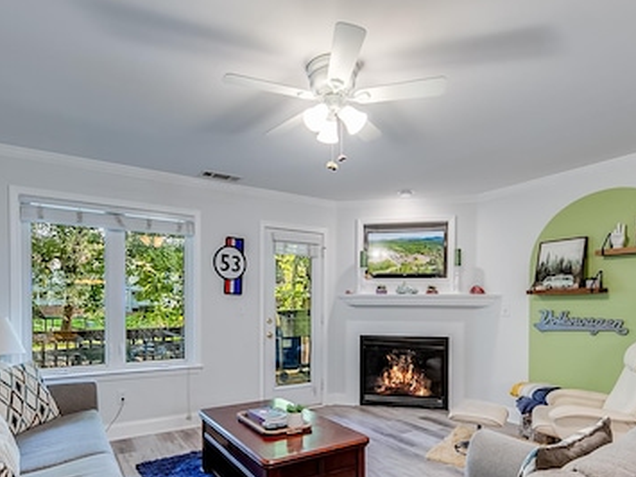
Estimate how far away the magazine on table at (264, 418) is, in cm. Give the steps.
Endpoints: (245, 415), (288, 415)
Real size ~ 27.2 cm
Size in pixels = 288 - 245 = 43 px
Focal length ~ 420 px
Distance from the camera = focal length * real size / size in pixels = 420 * 27.2 / 43 = 265.7 cm
